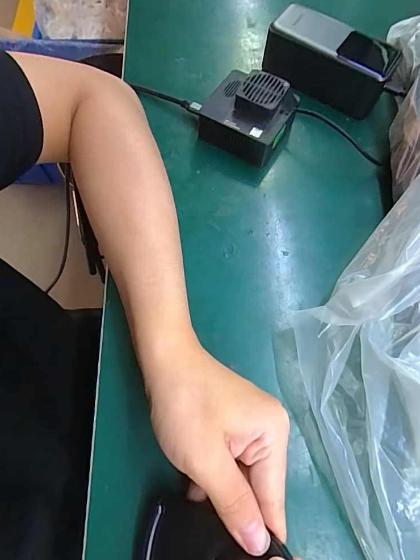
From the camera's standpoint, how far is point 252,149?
1.104 feet

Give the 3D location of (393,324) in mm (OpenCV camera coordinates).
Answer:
(135, 32, 257)

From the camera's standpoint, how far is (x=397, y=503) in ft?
0.69

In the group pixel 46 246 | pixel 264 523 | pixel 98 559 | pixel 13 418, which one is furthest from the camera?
pixel 46 246

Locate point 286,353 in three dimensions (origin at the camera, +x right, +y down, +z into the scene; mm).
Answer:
(61, 58, 277)

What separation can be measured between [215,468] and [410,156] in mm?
296

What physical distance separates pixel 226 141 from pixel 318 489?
0.30m

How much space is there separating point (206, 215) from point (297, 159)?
0.12 m

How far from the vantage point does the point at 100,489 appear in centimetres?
24.0

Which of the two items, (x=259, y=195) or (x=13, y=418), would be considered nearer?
(x=13, y=418)

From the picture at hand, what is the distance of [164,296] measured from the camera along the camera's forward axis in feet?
0.72

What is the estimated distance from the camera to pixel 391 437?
0.21 meters

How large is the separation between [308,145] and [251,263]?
162 millimetres

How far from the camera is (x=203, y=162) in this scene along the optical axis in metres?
0.34

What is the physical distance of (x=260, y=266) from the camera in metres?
0.30

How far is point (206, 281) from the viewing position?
298mm

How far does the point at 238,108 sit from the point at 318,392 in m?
0.26

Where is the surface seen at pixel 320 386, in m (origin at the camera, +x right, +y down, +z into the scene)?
(0.080, 0.077, 0.256)

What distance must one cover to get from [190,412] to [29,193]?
4.764 feet

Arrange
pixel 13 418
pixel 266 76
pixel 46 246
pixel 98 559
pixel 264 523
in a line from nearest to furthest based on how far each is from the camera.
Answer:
pixel 264 523 → pixel 98 559 → pixel 13 418 → pixel 266 76 → pixel 46 246

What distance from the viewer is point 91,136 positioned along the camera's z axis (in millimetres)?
249

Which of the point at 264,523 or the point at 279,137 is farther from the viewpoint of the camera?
the point at 279,137
